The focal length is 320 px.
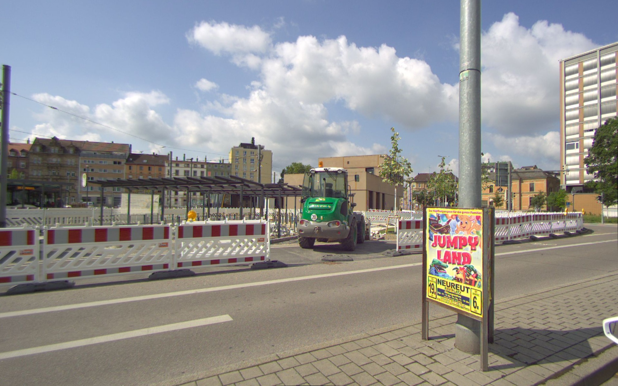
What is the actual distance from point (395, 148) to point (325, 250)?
1088 cm

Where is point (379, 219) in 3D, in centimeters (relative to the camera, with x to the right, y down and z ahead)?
(587, 201, 2728)

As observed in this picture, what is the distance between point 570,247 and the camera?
10818mm

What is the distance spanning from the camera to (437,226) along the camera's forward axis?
9.59 feet

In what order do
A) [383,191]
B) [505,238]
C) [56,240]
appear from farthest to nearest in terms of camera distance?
[383,191] > [505,238] > [56,240]

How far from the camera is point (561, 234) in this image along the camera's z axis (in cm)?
1633

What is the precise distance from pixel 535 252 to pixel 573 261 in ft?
4.60

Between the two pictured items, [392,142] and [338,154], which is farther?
[338,154]

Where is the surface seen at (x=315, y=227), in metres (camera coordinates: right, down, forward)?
(0.14, 0.95, 9.86)

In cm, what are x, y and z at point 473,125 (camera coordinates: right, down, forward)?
(147, -61, 288)

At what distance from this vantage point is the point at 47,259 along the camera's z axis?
7.86 m

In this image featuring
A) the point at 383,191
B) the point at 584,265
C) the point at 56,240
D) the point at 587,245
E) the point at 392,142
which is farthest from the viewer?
the point at 383,191

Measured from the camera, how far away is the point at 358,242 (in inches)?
463

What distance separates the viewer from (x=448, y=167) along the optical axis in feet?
111

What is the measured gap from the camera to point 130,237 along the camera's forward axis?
633cm

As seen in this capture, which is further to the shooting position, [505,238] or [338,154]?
[338,154]

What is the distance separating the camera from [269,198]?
30922 millimetres

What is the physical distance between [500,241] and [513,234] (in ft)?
4.07

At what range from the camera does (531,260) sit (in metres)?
8.16

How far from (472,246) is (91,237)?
11338 millimetres

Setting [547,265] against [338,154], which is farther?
[338,154]

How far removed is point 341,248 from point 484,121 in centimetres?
778

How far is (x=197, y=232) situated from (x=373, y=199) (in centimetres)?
2814
